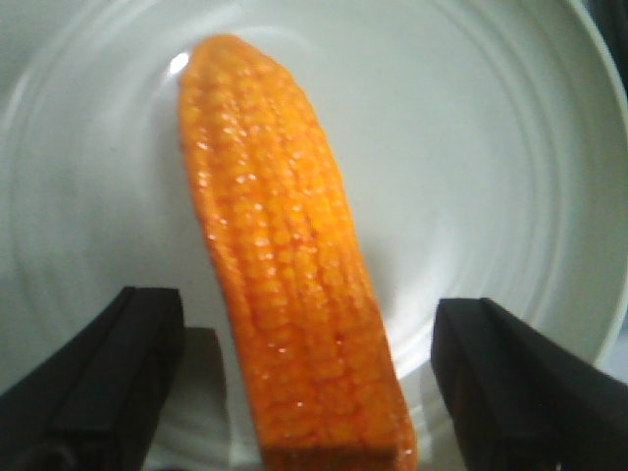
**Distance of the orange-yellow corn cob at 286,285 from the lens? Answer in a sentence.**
Judging by eye, the orange-yellow corn cob at 286,285 is 113 millimeters from the camera.

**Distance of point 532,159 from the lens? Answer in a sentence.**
Judging by eye, point 532,159 is 161 millimeters from the camera.

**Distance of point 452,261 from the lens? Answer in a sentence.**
Judging by eye, point 452,261 is 158 millimeters from the camera.

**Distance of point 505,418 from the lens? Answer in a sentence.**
Judging by eye, point 505,418 is 74 millimeters from the camera.

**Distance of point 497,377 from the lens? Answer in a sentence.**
Judging by eye, point 497,377 is 83 millimeters from the camera.

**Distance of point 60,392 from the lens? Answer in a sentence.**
Judging by eye, point 60,392 is 75 millimeters from the camera.

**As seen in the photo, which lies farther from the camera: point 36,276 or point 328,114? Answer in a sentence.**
Of the two, point 36,276 and point 328,114, the farther is point 328,114.

